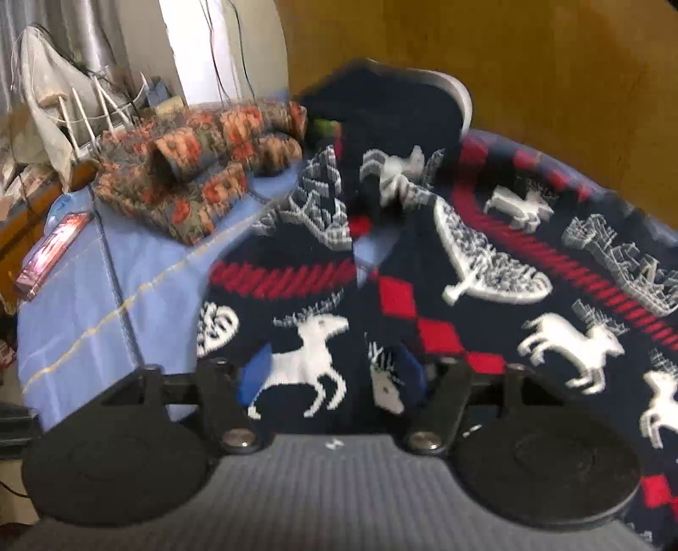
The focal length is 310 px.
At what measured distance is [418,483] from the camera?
42 millimetres

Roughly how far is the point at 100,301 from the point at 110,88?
1.699ft

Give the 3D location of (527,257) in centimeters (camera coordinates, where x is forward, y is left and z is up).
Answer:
(16.8, -12.8, 0.7)

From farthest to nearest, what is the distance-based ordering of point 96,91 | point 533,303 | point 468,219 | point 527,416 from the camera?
point 96,91 > point 468,219 > point 533,303 > point 527,416

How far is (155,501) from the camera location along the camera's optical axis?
34 millimetres

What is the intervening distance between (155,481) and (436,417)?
5.8 centimetres

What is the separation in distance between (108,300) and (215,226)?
10.7cm

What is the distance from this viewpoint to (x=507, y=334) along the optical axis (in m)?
0.137

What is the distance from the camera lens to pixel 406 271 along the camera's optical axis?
0.587 ft

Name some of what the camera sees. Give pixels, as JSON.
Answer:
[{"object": "sweater", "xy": [466, 276]}]

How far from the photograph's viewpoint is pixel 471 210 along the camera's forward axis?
0.717ft

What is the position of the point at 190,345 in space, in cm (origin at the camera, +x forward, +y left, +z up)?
(16.3, 7.5, -4.3)

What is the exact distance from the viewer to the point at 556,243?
17.9 cm

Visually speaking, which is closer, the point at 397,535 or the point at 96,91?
the point at 397,535

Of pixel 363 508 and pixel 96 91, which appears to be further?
pixel 96 91

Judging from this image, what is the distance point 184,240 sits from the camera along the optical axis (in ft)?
0.766

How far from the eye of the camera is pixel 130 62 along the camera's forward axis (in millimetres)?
431

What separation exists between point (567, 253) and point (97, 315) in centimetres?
34.1
